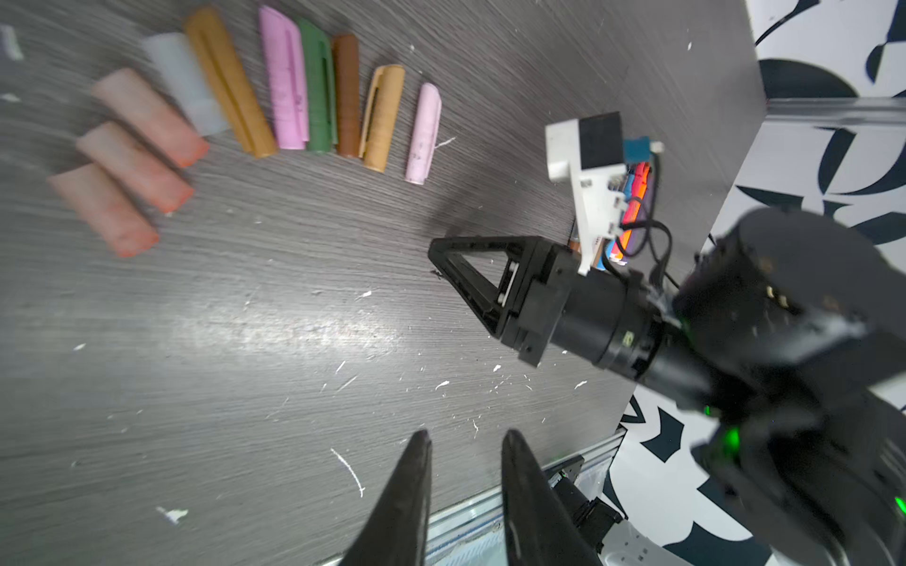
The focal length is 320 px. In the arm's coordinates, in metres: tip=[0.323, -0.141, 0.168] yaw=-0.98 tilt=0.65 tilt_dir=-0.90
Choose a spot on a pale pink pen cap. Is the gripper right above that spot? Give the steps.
Pale pink pen cap: pixel (423, 132)
Spot straight below the gripper: (319, 272)
Offset right in the image ≈ 0.077 m
Offset up in the image ≈ 0.079 m
Image right, in the arm's axes = (cos(yaw), sin(yaw)) = (cos(-0.98), sin(-0.98)) = (0.557, -0.830)
Image up, in the arm's axes = (-sin(yaw), cos(yaw)) = (0.830, 0.557)
Move = offset right · image right + offset up · image up = 0.077 · (0.557, -0.830) + 0.079 · (0.830, 0.557) = (0.108, -0.020) m
Goal = tip + move = (0.323, -0.141) + (0.108, -0.020) = (0.431, -0.161) m
Distance to move = √(0.108² + (-0.020)²) = 0.110 m
Lined up (within 0.02 m)? 0.110 ≥ 0.02, so no
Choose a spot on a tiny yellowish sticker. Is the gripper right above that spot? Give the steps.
Tiny yellowish sticker: pixel (627, 337)
Spot straight below the gripper: (319, 272)
Offset right in the image ≈ 0.131 m
Offset up in the image ≈ -0.025 m
Image right, in the arm's axes = (cos(yaw), sin(yaw)) = (cos(-0.98), sin(-0.98)) = (0.557, -0.830)
Image up, in the arm's axes = (-sin(yaw), cos(yaw)) = (0.830, 0.557)
Move = offset right · image right + offset up · image up = 0.131 · (0.557, -0.830) + (-0.025) · (0.830, 0.557) = (0.052, -0.123) m
Goal = tip + move = (0.323, -0.141) + (0.052, -0.123) = (0.375, -0.264) m
Distance to move = √(0.052² + (-0.123)²) = 0.134 m
Lined up (within 0.02 m)? 0.134 ≥ 0.02, so no
